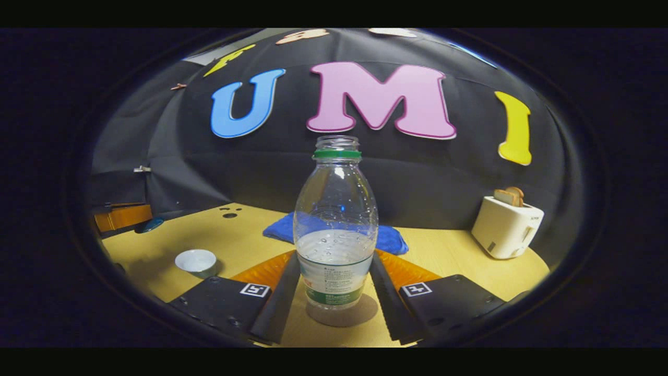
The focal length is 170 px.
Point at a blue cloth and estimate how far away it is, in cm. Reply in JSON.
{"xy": [390, 243], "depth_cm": 35.9}
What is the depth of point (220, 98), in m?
0.450
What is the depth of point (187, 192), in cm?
52.1
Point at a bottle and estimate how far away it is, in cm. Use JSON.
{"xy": [335, 221], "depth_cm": 10.7}
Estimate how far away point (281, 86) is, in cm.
44.2
